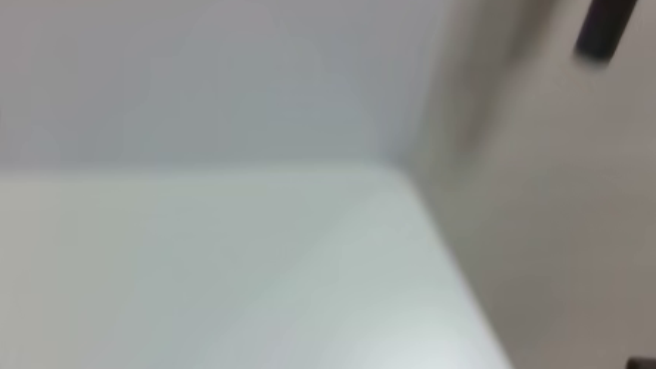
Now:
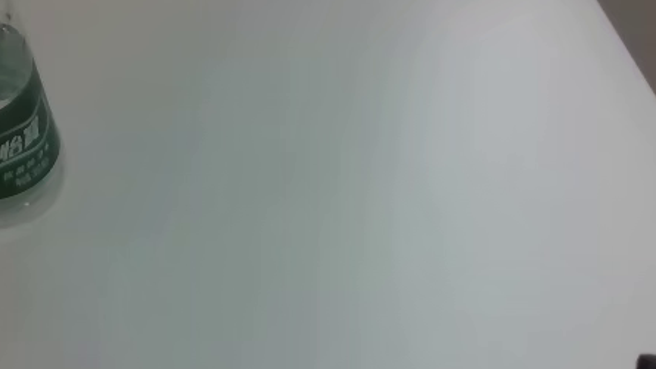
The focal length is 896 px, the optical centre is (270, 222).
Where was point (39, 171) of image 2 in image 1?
out of view
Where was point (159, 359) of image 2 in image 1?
out of view
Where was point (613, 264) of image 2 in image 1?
out of view
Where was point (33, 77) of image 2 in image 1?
out of view
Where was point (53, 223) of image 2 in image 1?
out of view
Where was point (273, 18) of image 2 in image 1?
[217, 337]
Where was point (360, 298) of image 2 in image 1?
out of view
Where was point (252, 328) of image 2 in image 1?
out of view
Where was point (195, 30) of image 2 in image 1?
[145, 342]
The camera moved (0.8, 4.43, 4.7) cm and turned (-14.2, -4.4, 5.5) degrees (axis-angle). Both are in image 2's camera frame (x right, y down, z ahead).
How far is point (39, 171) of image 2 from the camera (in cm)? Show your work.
Match in image 1: out of view, so can't triangulate
Depth ~ 36.2 cm
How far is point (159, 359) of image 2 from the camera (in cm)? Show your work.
Match in image 1: out of view, so can't triangulate
Depth ~ 33.9 cm
